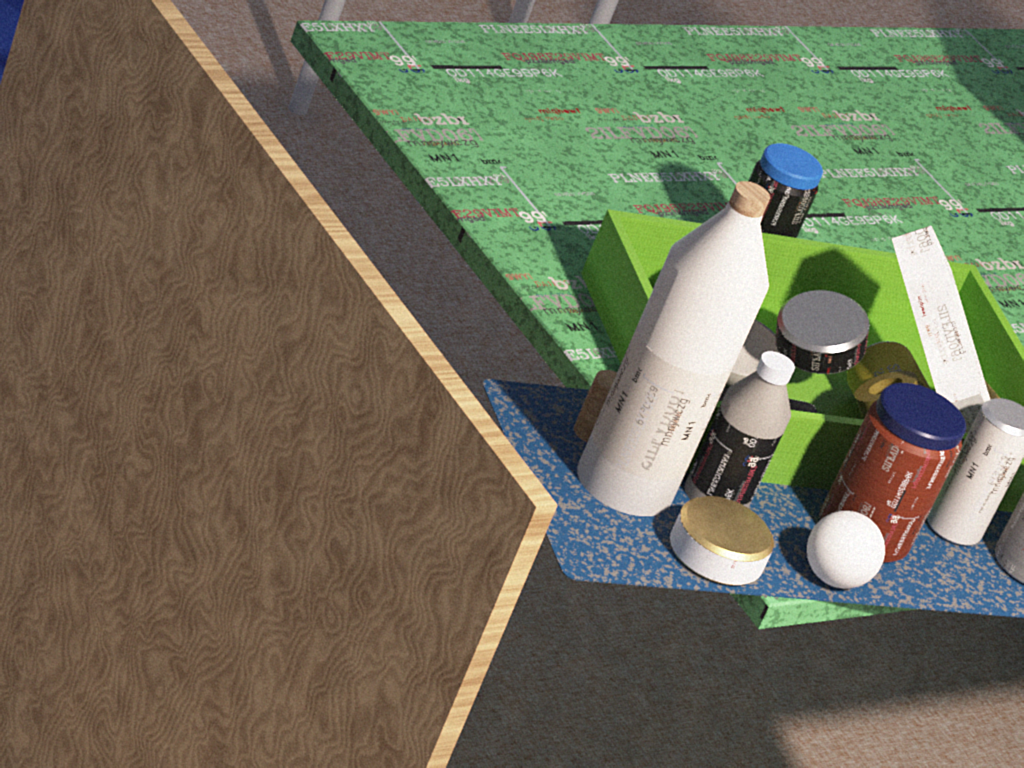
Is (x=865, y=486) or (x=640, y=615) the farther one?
(x=640, y=615)

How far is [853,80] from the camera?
3.68 meters

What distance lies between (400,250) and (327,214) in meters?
1.78

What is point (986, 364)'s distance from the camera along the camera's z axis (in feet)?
10.48

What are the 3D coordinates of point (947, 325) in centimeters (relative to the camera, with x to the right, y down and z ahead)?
(39.4, -5.3, 298.4)

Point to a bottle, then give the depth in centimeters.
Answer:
(744, 434), 283.5 centimeters

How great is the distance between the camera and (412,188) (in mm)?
3214

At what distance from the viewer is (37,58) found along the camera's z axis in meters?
3.18

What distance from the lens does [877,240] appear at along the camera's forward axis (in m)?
3.40

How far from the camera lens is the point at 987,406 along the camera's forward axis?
291.8 cm

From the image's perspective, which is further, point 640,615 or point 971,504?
point 640,615

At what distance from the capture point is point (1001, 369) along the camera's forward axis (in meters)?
3.17

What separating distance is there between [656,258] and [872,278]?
22.9cm

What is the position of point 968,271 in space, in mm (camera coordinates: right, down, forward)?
(449, -111, 3245)

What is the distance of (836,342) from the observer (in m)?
3.03

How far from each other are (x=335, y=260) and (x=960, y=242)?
93.1 cm

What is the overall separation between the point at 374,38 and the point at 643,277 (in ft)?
1.71

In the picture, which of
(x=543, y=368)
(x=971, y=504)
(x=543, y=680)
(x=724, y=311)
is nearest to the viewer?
(x=724, y=311)
